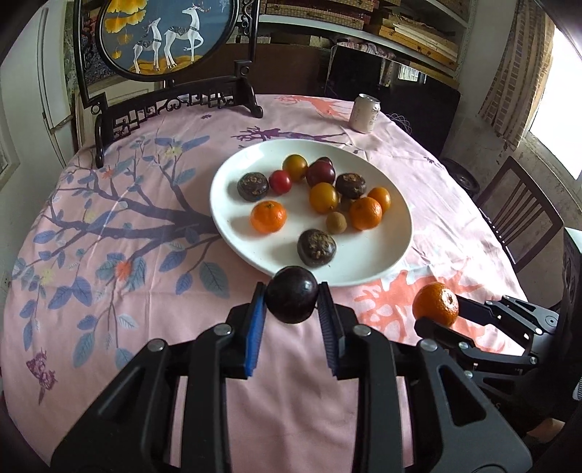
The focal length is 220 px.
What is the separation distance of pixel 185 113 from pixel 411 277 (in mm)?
574

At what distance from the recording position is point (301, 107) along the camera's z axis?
1.762 ft

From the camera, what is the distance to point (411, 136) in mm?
1204

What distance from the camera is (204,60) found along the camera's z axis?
1.158 ft

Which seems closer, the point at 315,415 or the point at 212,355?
the point at 212,355

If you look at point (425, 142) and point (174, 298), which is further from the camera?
point (425, 142)

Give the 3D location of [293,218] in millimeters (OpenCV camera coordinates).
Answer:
(2, -15, 267)

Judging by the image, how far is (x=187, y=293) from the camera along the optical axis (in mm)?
194

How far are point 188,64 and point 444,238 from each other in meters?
0.585

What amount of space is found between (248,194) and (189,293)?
0.133 m

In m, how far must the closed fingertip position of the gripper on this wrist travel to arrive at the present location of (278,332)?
0.079

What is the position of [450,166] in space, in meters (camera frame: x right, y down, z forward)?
(1.039, -0.417, 1.141)

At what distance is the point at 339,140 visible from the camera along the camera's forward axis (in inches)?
16.71

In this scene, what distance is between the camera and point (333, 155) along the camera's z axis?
13.47 inches

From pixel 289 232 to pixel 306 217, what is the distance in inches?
1.30

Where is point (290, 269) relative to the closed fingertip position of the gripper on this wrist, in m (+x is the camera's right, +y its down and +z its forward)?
(0.000, -0.014, -0.011)

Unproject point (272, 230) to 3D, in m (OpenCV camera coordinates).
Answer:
(-0.020, 0.000, 0.234)

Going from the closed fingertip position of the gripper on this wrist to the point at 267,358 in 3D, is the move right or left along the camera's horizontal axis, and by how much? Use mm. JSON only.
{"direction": "left", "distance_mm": 20}

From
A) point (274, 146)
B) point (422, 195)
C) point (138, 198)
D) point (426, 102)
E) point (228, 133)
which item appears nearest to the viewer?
point (138, 198)

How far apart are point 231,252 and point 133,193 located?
19.2 cm

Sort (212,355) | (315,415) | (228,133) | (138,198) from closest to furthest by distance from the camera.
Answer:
(212,355), (315,415), (138,198), (228,133)

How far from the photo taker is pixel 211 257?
222 millimetres

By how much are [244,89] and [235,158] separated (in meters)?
0.286

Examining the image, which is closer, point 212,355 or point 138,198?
point 212,355

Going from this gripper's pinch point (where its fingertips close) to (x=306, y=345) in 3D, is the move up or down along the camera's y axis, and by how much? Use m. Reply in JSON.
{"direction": "down", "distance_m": 0.067}

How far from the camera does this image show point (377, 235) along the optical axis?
26.8 centimetres

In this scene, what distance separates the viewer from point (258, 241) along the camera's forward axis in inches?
9.31
